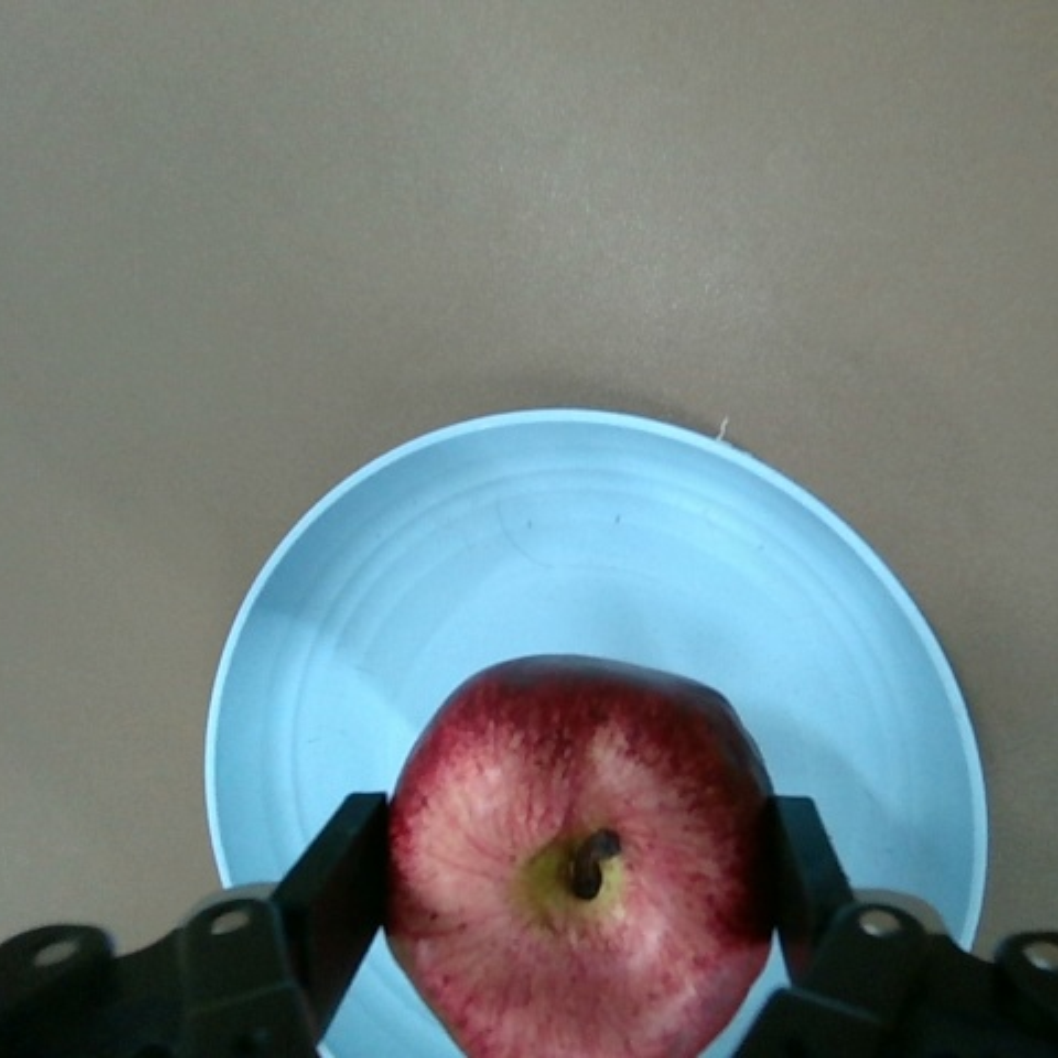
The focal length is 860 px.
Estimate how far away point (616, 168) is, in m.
0.22
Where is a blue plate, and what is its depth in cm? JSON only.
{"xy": [605, 534], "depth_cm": 22.3}
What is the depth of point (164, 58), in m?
0.24
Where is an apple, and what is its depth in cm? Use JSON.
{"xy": [578, 909], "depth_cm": 13.2}
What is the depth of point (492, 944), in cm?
13.1
